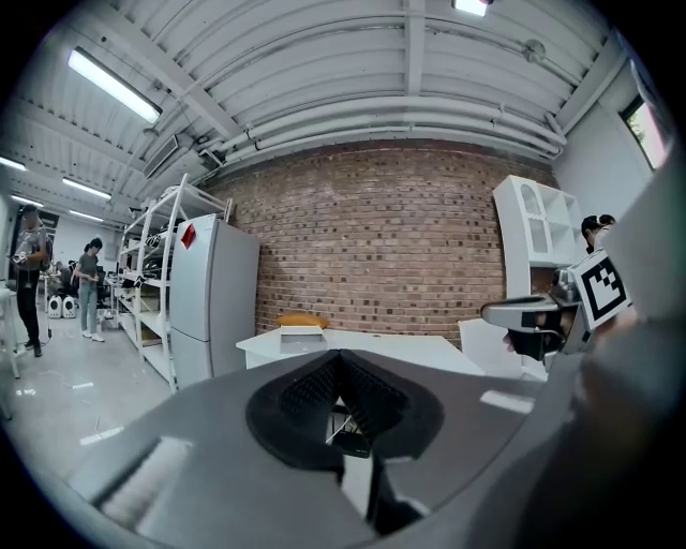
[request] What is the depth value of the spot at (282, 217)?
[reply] approximately 1.49 metres
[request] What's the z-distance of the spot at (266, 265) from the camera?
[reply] approximately 1.47 metres
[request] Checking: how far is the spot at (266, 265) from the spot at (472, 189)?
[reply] approximately 2.07 metres
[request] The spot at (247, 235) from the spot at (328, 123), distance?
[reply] approximately 1.27 metres
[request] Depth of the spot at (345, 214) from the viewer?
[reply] approximately 1.36 metres
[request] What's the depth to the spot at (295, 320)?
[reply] approximately 1.17 metres
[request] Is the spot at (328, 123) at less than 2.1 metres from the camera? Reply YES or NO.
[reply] YES
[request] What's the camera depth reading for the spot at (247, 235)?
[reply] approximately 1.24 metres
